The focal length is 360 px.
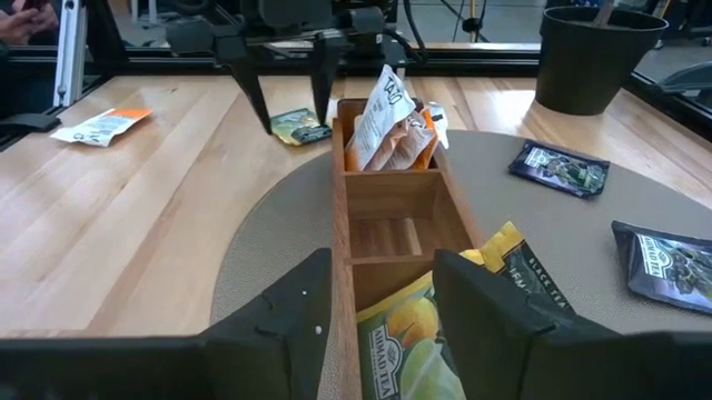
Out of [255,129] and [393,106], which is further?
[255,129]

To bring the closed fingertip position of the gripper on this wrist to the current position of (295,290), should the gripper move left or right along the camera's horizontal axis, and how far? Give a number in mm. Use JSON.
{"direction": "left", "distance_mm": 23}

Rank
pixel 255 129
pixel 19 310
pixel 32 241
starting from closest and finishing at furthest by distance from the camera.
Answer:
pixel 19 310 → pixel 32 241 → pixel 255 129

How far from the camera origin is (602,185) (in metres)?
0.305

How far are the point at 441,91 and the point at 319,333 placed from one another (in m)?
0.451

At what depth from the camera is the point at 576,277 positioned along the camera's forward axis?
233mm

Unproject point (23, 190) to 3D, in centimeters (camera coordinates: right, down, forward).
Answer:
(-27.9, -1.0, 30.4)

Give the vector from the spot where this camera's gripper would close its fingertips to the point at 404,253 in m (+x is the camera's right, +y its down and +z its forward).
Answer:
(0.023, 0.015, 0.130)

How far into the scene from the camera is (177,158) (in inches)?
13.57

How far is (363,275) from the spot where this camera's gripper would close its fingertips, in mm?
73

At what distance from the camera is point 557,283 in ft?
0.751

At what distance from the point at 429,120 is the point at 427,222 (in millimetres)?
73

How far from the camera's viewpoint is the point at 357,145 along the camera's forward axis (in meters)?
0.261

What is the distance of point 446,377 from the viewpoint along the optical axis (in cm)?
14.0

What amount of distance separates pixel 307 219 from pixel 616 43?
358 millimetres

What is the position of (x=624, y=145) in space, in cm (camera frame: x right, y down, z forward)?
(28.2, -6.0, 37.1)

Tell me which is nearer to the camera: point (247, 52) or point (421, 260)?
point (421, 260)

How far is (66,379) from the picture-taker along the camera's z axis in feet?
0.116

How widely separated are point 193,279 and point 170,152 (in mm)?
176

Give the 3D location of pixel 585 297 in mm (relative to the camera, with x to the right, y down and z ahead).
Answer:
(143, 58, 220)

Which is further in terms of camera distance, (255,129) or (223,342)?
(255,129)

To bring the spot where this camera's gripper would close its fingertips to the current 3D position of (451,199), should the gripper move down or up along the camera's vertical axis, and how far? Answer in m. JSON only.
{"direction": "up", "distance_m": 0.020}

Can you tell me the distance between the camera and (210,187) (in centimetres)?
30.9

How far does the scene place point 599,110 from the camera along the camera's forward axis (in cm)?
42.3

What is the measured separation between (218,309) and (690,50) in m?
4.635

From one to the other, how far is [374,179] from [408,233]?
46mm

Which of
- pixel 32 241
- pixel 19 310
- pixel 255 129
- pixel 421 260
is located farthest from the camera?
pixel 255 129
